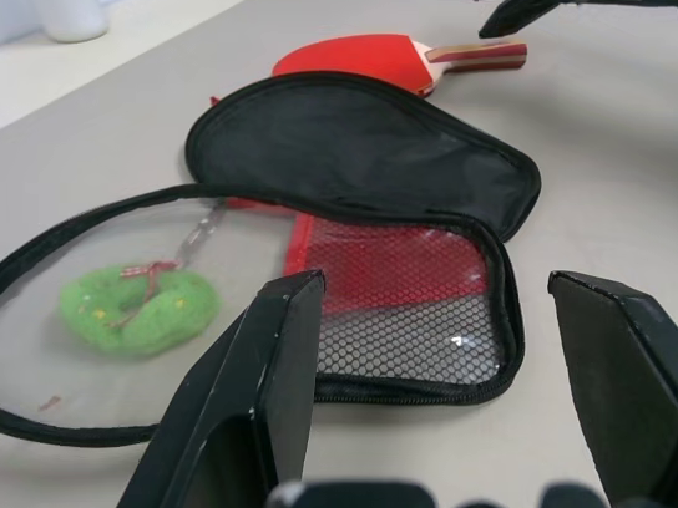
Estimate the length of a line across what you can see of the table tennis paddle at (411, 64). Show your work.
Physical size ≈ 20.4 cm
Edges: (282, 58), (491, 69)
Size in the image = √((491 - 282)² + (69 - 58)²) = 209 px
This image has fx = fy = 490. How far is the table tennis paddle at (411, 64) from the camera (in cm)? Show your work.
Depth = focal length · physical size / size in the image = 490 · 20.4 / 209 = 47.8 cm
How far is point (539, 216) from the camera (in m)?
0.307
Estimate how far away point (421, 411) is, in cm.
20.5
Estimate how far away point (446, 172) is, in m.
0.343
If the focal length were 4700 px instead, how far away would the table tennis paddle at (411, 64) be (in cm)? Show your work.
Depth = focal length · physical size / size in the image = 4700 · 20.4 / 209 = 458.8 cm
